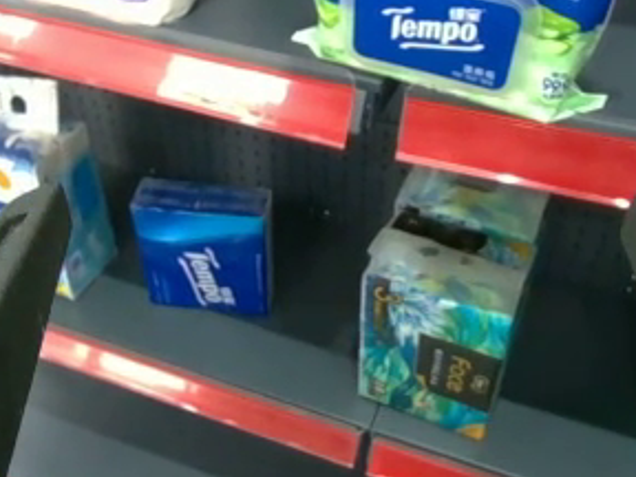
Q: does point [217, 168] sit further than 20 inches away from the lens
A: yes
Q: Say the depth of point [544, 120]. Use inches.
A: 16.9 inches
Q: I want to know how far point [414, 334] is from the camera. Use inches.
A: 26.0 inches
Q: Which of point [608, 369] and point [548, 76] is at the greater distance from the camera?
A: point [608, 369]
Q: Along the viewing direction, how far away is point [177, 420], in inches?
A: 50.3 inches
